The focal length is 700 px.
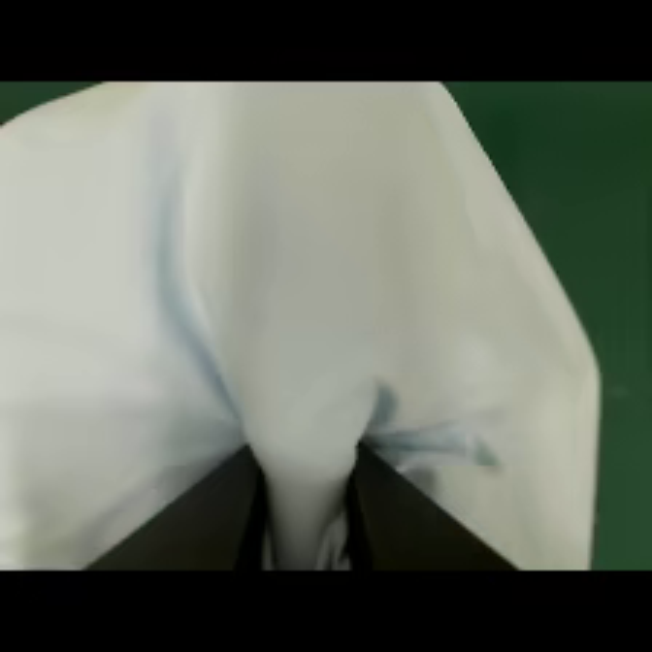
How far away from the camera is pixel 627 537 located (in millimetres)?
335
